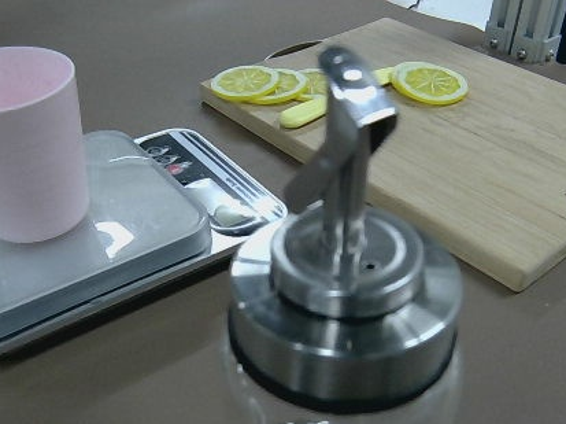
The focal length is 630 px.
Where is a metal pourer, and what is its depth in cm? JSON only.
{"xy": [343, 316], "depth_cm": 12.5}
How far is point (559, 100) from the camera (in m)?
0.519
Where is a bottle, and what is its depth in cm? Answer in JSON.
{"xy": [343, 360], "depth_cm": 12.2}
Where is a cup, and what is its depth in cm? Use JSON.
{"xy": [23, 195], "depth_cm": 31.8}
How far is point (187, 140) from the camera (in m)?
0.464
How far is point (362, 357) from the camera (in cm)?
12.2
